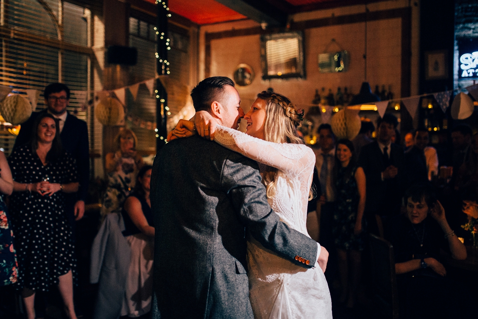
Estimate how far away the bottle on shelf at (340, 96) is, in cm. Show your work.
Opposite edges: (339, 87), (339, 105)
Physical size ≈ 31.6 cm
Apparent size = 105 − 87 = 18 px
Focal length ≈ 390 px
Distance = focal length × physical size / apparent size = 390 × 31.6 / 18 = 684.7 cm
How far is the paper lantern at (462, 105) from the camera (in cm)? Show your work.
Opposite edges: (462, 92), (462, 119)
Physical size ≈ 26.9 cm
Apparent size = 119 − 92 = 27 px
Distance = focal length × physical size / apparent size = 390 × 26.9 / 27 = 388.6 cm
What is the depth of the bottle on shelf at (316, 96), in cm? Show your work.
Opposite edges: (317, 89), (313, 104)
Physical size ≈ 27.8 cm
Apparent size = √((317 − 313)² + (104 − 89)²) = 16 px
Distance = focal length × physical size / apparent size = 390 × 27.8 / 16 = 677.6 cm
